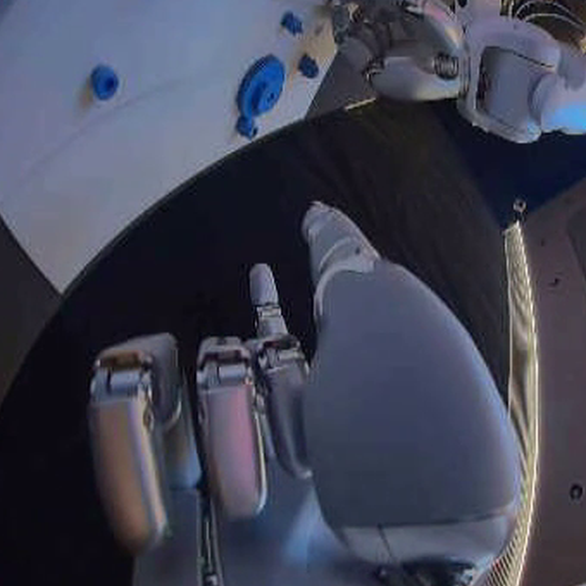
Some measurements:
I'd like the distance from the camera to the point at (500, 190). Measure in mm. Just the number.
1739
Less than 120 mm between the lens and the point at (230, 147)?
no
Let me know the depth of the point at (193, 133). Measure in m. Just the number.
0.201
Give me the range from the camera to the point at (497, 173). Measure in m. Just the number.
1.718
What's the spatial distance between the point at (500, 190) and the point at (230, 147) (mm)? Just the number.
2777
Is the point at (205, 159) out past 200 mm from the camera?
yes
